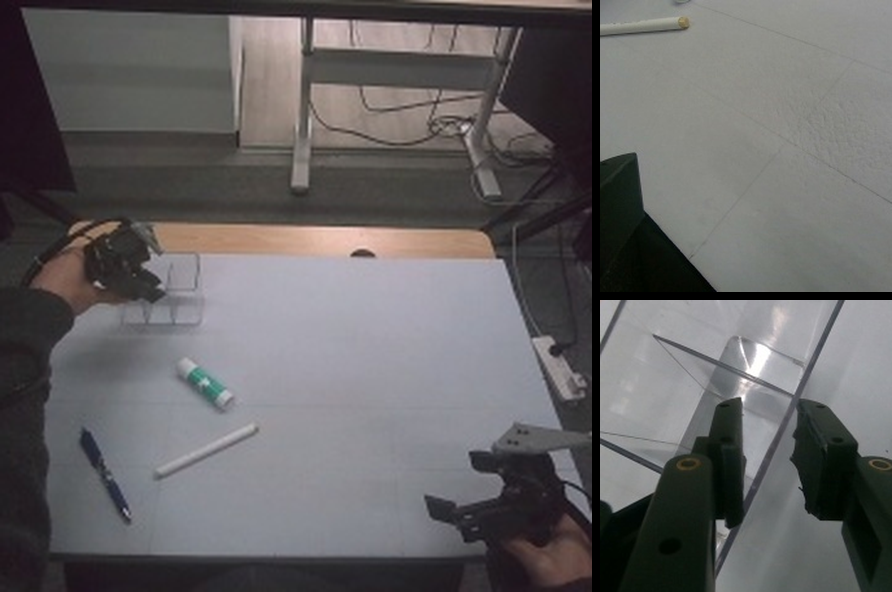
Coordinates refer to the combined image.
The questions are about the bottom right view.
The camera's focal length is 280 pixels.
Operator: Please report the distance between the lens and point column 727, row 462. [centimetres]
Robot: 8.6 cm.
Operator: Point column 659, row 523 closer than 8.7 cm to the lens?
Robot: Yes.
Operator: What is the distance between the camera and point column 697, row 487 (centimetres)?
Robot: 7.1 cm.
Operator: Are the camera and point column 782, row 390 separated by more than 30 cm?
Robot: No.
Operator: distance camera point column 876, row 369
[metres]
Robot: 0.173 m.
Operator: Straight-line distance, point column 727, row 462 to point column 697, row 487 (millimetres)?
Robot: 17 mm.
